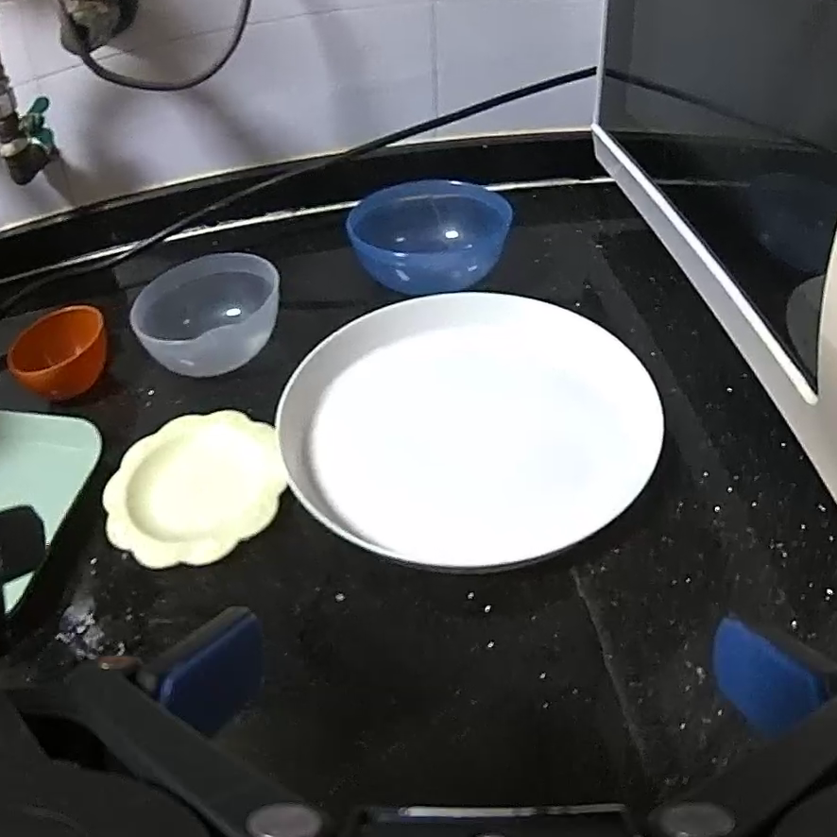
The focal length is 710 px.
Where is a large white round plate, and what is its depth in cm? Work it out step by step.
Pixel: (458, 432)
Edges: (284, 462), (659, 399)
Size in the image = sqrt((659 - 284)**2 + (462 - 399)**2) = 380 px
Actual size ~ 18.2 cm
Distance from the camera = focal length * actual size / size in the image = 710 * 18.2 / 380 = 34.0 cm
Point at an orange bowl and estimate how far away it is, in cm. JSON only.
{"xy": [54, 359], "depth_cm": 38.7}
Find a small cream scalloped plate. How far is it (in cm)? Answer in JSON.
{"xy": [201, 483], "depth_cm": 31.9}
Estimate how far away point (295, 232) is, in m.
0.497
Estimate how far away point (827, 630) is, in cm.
26.1
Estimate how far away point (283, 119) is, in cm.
48.3
